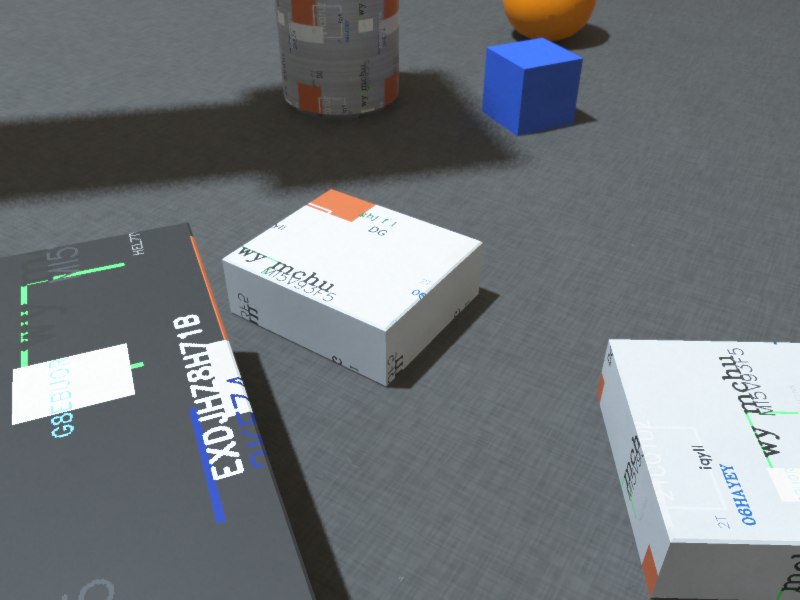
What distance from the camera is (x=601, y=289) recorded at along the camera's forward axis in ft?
1.133

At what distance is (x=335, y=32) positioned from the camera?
0.455m

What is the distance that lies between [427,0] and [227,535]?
649 millimetres

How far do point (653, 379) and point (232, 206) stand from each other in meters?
0.244

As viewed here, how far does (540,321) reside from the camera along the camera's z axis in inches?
12.86

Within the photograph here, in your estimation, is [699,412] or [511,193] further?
[511,193]

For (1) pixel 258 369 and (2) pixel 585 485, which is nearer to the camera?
(2) pixel 585 485

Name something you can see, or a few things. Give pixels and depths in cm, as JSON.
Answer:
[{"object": "box", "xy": [355, 282], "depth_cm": 29.9}]

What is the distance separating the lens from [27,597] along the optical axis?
154 mm

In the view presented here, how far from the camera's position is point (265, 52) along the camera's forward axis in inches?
23.59

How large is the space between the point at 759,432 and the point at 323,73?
33.9 cm

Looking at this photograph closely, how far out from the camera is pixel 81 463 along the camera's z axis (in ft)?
0.598

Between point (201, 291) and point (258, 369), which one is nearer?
point (201, 291)

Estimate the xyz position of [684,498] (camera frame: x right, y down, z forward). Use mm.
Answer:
(82, 57, 216)

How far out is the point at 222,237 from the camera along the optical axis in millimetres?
380

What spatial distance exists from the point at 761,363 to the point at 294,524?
0.556 ft

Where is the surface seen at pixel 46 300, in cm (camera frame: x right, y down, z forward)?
(-11.0, 0.0, 23.4)

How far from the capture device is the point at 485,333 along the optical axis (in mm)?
320
